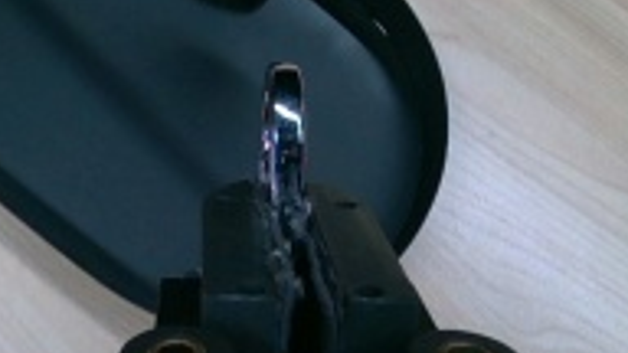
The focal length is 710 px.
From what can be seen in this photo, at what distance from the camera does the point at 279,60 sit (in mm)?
293

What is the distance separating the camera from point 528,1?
315 millimetres

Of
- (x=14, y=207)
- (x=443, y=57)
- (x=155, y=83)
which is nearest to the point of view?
(x=14, y=207)

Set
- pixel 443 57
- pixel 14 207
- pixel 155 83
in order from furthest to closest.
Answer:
pixel 443 57 → pixel 155 83 → pixel 14 207

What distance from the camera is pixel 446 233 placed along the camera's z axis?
0.949 feet

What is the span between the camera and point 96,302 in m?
0.265

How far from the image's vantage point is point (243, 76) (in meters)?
0.290

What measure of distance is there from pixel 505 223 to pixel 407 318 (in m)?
0.224

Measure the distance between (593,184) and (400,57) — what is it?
9.3 cm

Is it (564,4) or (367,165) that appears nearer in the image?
(367,165)

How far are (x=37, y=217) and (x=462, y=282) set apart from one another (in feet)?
0.552

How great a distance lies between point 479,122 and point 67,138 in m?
0.166

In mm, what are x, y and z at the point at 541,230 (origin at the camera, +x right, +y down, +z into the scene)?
(89, 22, 295)

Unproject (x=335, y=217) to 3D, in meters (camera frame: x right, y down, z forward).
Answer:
(0.003, 0.006, 0.101)

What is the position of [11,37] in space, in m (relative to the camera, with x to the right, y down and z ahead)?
(-0.124, -0.057, 0.281)

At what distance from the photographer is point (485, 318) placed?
28.4 centimetres

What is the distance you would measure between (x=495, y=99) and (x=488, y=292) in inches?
3.10

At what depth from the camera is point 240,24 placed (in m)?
0.294

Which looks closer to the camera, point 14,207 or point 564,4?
point 14,207

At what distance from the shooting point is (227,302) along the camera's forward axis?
3.14 inches

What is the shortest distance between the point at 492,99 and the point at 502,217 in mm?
49

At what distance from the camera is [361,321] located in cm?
7.8

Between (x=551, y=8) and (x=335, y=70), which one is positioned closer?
(x=335, y=70)
